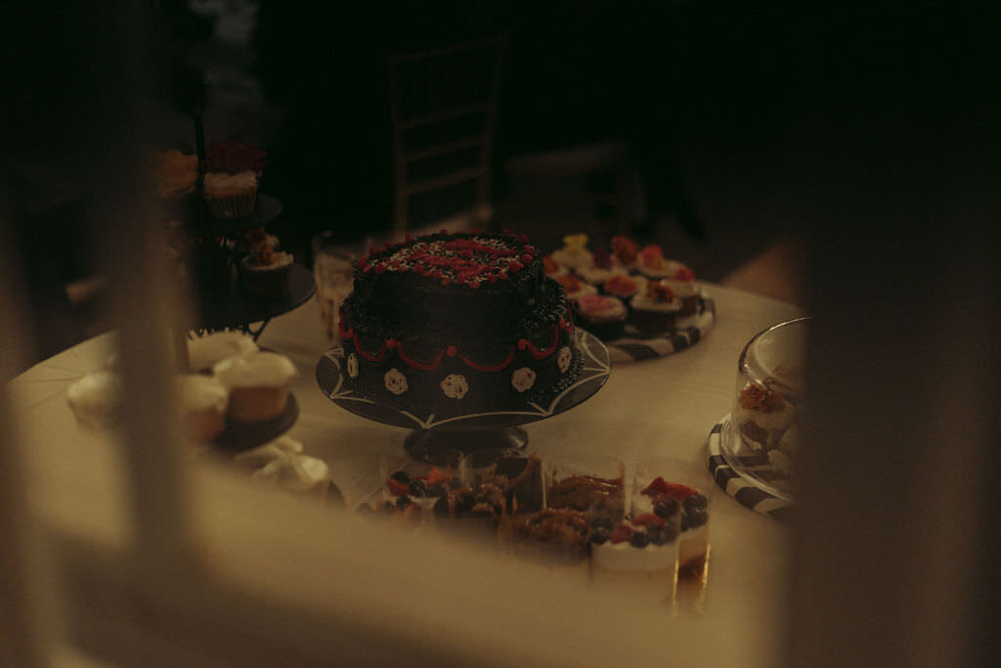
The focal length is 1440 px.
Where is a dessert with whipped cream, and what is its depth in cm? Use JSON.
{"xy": [638, 553], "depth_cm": 123.8}
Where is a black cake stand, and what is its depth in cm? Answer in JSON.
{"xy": [468, 423], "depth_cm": 142.6}
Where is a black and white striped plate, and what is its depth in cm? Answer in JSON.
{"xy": [665, 338], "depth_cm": 176.4}
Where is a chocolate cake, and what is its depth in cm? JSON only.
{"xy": [456, 326], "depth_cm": 147.0}
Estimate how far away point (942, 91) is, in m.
0.676
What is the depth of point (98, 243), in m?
0.791
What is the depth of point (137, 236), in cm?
78.7
